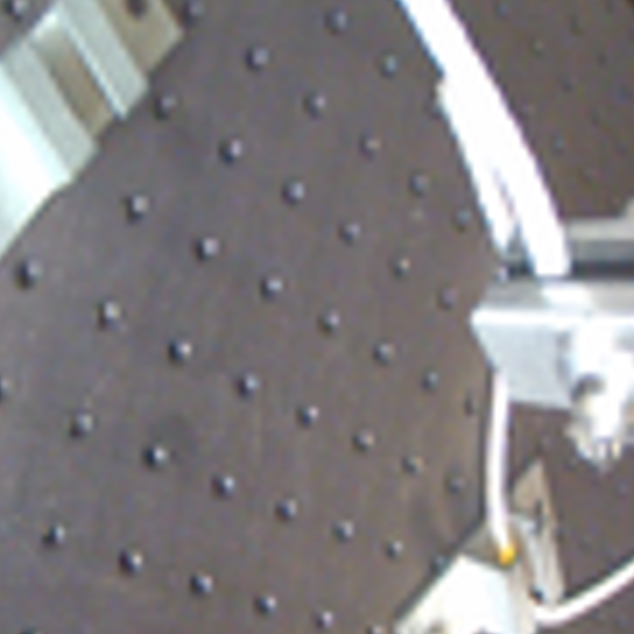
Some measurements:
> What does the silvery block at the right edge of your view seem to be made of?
Metal, perhaps aluminium
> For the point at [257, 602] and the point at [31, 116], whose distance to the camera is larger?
the point at [257, 602]
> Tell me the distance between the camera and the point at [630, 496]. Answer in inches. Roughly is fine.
15 inches
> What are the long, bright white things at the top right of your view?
White cables or tubes
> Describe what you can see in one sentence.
A dark surface with a regular grid of holes fills most of the view, with pale metallic parts at the upper left and a silvery fixture with white cables or tubes on the right.
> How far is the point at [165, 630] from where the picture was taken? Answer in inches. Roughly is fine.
9 inches
